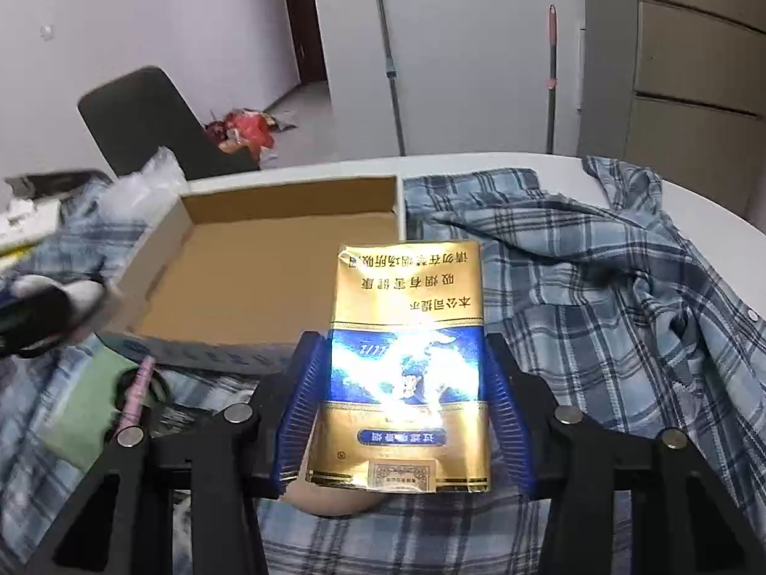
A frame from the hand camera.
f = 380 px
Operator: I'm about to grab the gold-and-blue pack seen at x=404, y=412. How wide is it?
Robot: Roughly 4.6 centimetres.
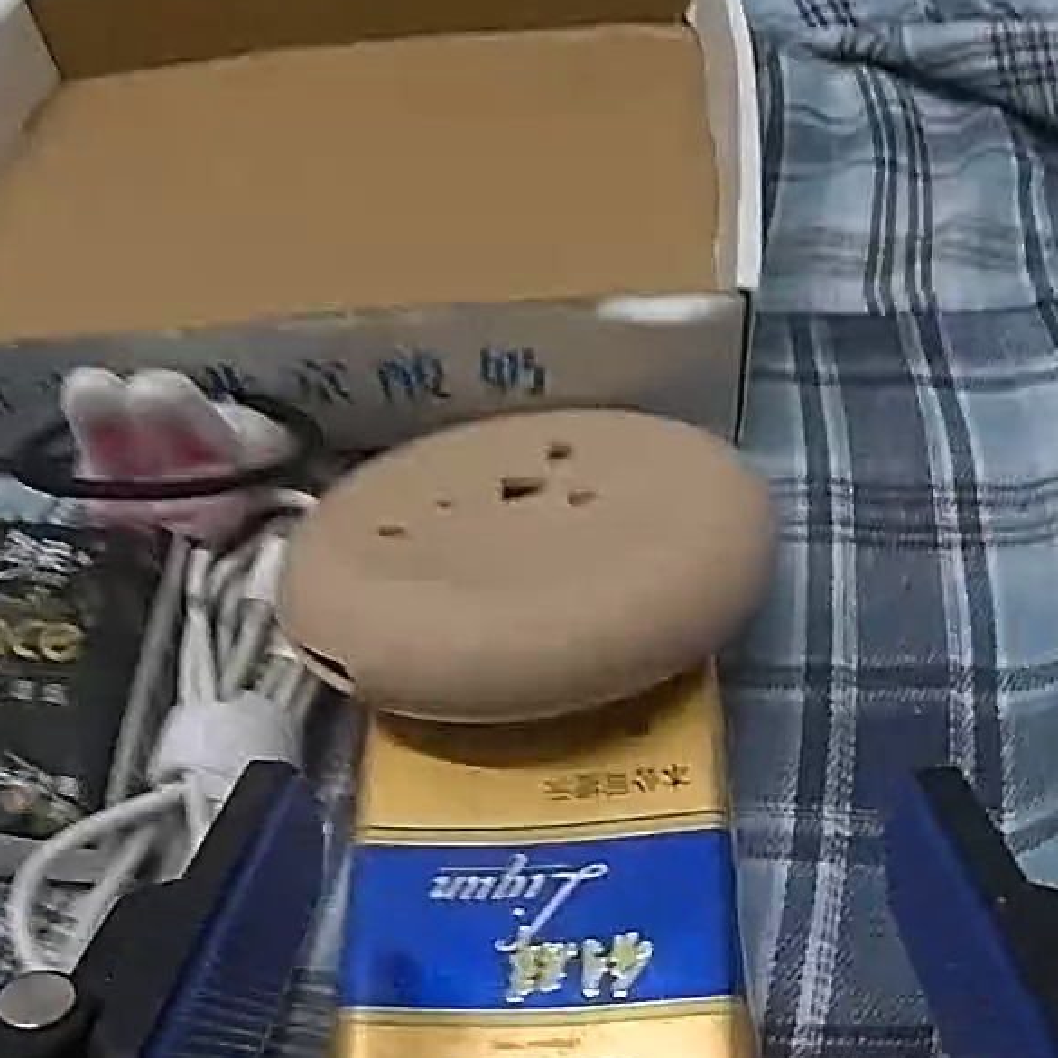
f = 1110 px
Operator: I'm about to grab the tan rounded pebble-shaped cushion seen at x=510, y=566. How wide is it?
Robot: Roughly 7.4 centimetres.
